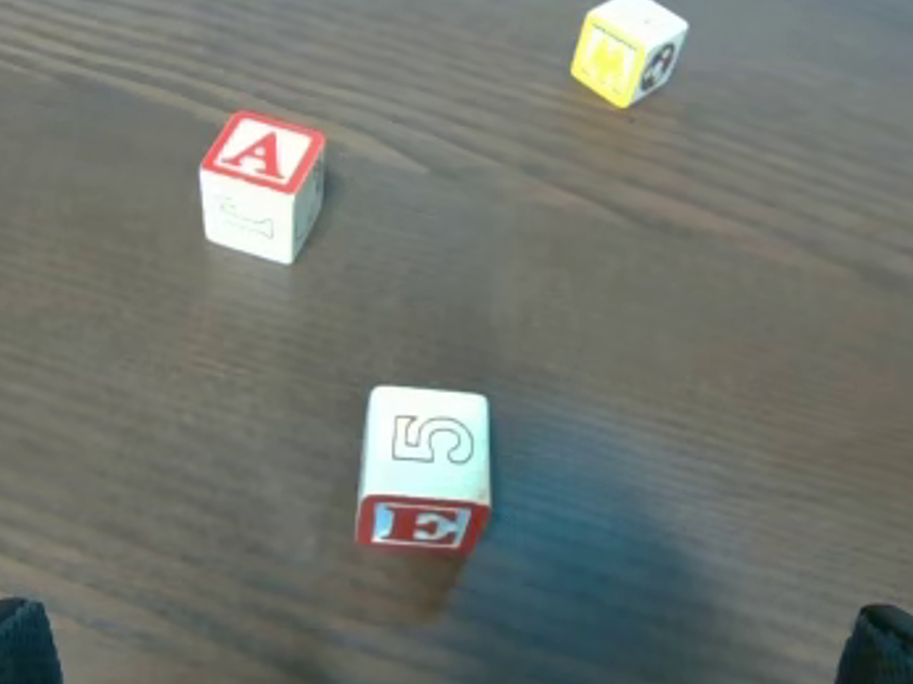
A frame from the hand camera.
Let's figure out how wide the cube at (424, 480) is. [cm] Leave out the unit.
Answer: 3.0
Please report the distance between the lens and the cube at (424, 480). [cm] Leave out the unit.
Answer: 19.8
